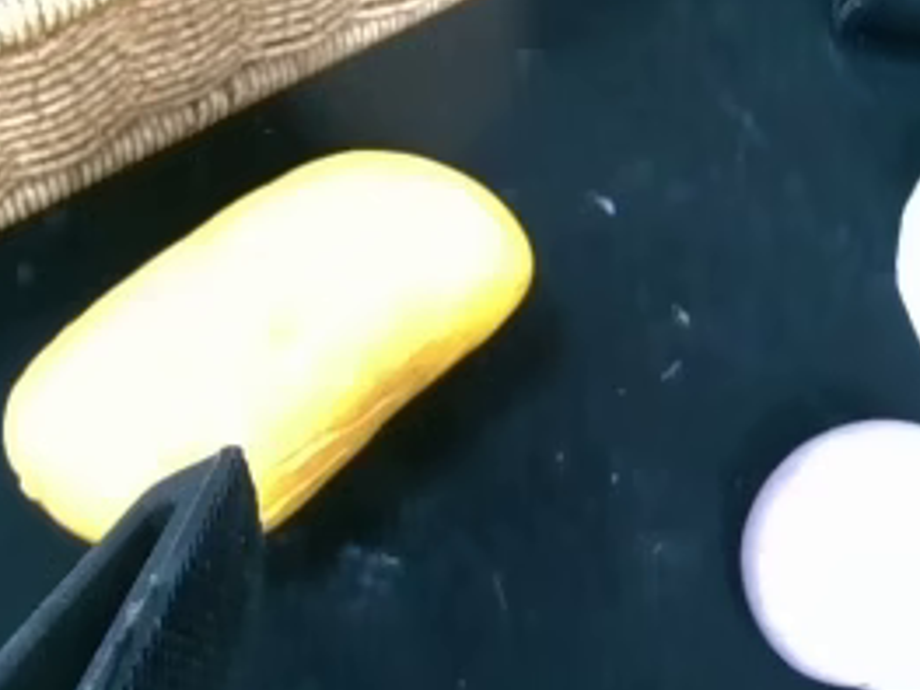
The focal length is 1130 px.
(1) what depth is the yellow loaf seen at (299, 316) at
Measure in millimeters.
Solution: About 229 mm.
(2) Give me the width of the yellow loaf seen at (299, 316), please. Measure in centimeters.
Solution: About 5.6 cm.
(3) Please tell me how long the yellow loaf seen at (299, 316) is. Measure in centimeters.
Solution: 11.1 cm.
